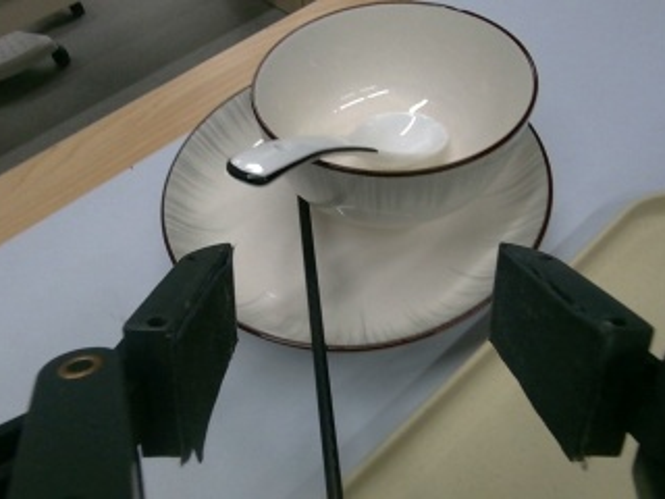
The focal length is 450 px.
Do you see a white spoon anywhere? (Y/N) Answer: Y.
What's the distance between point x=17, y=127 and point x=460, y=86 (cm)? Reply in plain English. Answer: I'd say 150.7 cm.
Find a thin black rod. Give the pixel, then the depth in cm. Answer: x=314, y=321, 16.6 cm
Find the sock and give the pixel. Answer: I can't find the sock in this picture.
